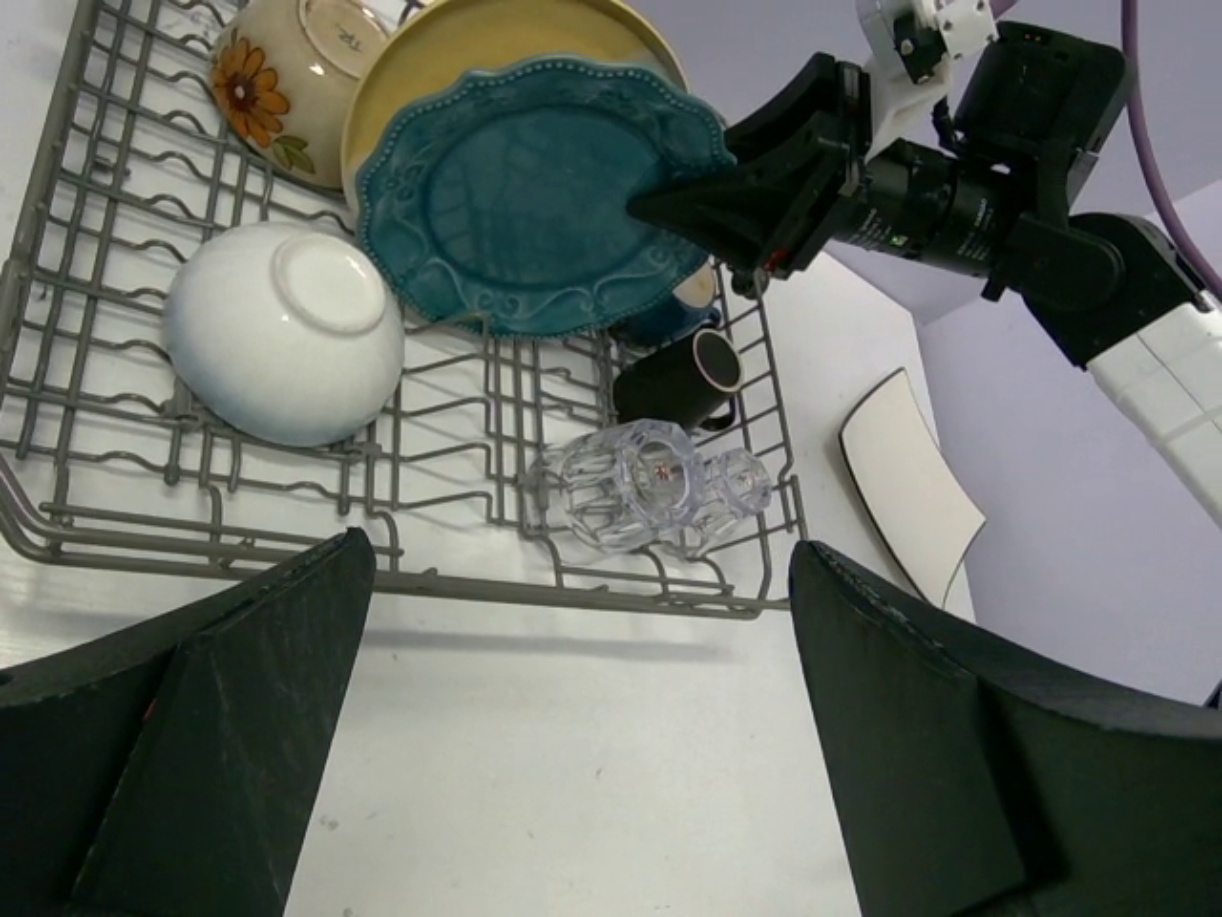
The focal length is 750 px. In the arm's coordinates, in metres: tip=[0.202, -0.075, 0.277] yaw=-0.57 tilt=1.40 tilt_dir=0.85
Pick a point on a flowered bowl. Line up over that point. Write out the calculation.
Flowered bowl: pixel (291, 58)
Spot straight below the gripper: (209, 703)
Error right in the image ≈ -0.052 m, ignoring height (the point only appears right of the landing spot because of the viewpoint)
Error up in the image ≈ 0.324 m
Image right, in the arm's axes = (cos(yaw), sin(yaw)) = (cos(-0.57), sin(-0.57)) = (0.842, -0.540)
Image up, in the arm's axes = (-sin(yaw), cos(yaw)) = (0.540, 0.842)
Move = error right × image right + error up × image up = -0.052 × (0.842, -0.540) + 0.324 × (0.540, 0.842) = (0.131, 0.301) m
Target = tip + move = (0.202, -0.075) + (0.131, 0.301) = (0.333, 0.226) m
Length of the move = √(0.131² + 0.301²) = 0.328 m
Lined up before the move (within 0.02 m)? 0.328 ≥ 0.02, so no
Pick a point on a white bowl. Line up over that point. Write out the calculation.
White bowl: pixel (281, 316)
Spot straight below the gripper: (209, 703)
Error right in the image ≈ -0.025 m, ignoring height (the point only appears right of the landing spot because of the viewpoint)
Error up in the image ≈ 0.160 m
Image right, in the arm's axes = (cos(yaw), sin(yaw)) = (cos(-0.57), sin(-0.57)) = (0.842, -0.540)
Image up, in the arm's axes = (-sin(yaw), cos(yaw)) = (0.540, 0.842)
Move = error right × image right + error up × image up = -0.025 × (0.842, -0.540) + 0.160 × (0.540, 0.842) = (0.065, 0.148) m
Target = tip + move = (0.202, -0.075) + (0.065, 0.148) = (0.267, 0.073) m
Length of the move = √(0.065² + 0.148²) = 0.162 m
Lined up before the move (within 0.02 m)? 0.162 ≥ 0.02, so no
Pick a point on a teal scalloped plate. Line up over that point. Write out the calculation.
Teal scalloped plate: pixel (499, 186)
Spot straight below the gripper: (209, 703)
Error right in the image ≈ 0.054 m
Error up in the image ≈ 0.259 m
Image right, in the arm's axes = (cos(yaw), sin(yaw)) = (cos(-0.57), sin(-0.57)) = (0.842, -0.540)
Image up, in the arm's axes = (-sin(yaw), cos(yaw)) = (0.540, 0.842)
Move = error right × image right + error up × image up = 0.054 × (0.842, -0.540) + 0.259 × (0.540, 0.842) = (0.185, 0.189) m
Target = tip + move = (0.202, -0.075) + (0.185, 0.189) = (0.387, 0.114) m
Length of the move = √(0.185² + 0.189²) = 0.264 m
Lined up before the move (within 0.02 m)? 0.264 ≥ 0.02, so no
